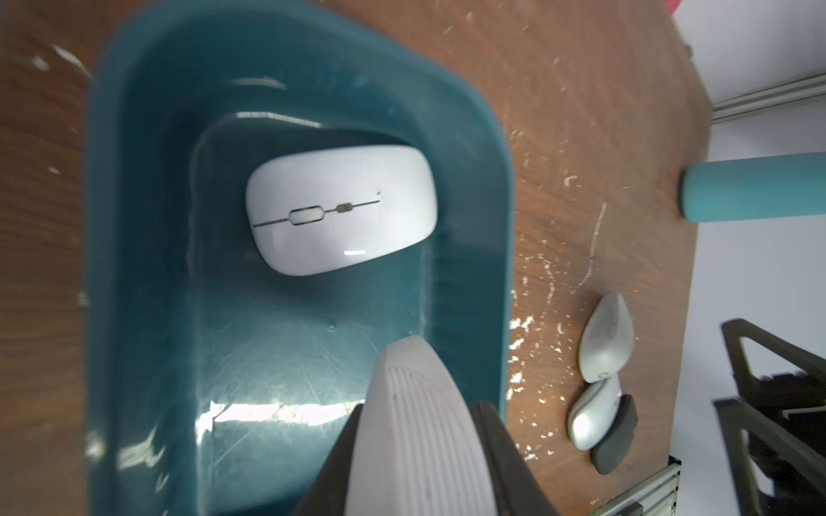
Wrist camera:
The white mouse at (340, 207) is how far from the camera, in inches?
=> 5.5 inches, roughly.
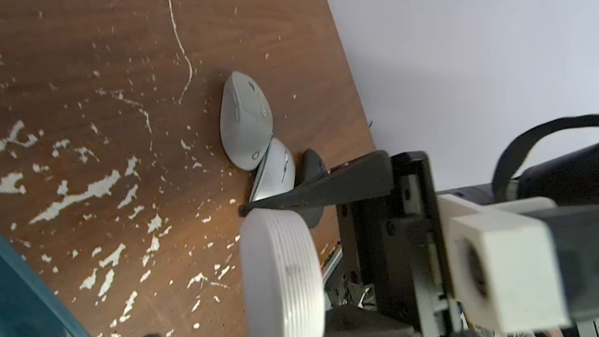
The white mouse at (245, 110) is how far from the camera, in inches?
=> 14.5 inches, roughly.
